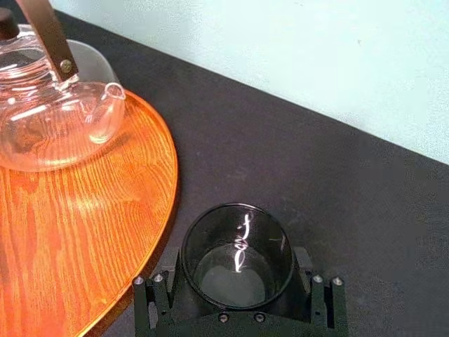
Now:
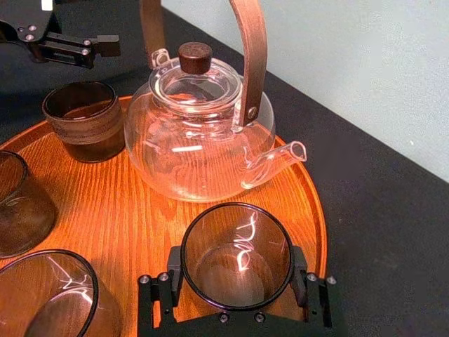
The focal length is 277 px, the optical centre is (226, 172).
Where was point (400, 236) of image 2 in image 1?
[250, 152]
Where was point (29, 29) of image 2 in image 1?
out of view
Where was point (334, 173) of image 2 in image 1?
[194, 115]
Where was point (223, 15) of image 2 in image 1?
out of view
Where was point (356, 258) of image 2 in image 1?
[211, 179]
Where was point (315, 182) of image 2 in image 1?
[176, 127]
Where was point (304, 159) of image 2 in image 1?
[122, 96]
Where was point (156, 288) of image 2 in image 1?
on the gripper
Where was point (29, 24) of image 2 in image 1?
out of view
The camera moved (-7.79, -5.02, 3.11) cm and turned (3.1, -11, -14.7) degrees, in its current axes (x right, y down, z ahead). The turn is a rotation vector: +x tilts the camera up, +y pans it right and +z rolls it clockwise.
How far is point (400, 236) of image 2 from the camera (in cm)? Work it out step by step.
In image 1: (250, 152)
Lens distortion: small
With the camera's turn undone = (250, 152) rotated by (-3.1, 11, 14.7) degrees = (307, 180)
Disparity in x = 307 - 400 = -93 px
Pixels from centre = 307 - 226 = 81 px
Depth = (focal length * move right - pixels from centre * move ahead) / disparity = (277 * (-7.79) - 81 * 3.11) / (-93) = (-2157.83 - 251.91) / (-93) = -2409.74 / (-93) = 25.9 cm
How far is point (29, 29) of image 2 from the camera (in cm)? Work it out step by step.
In image 1: out of view, so can't triangulate
Depth ≈ 23.1 cm
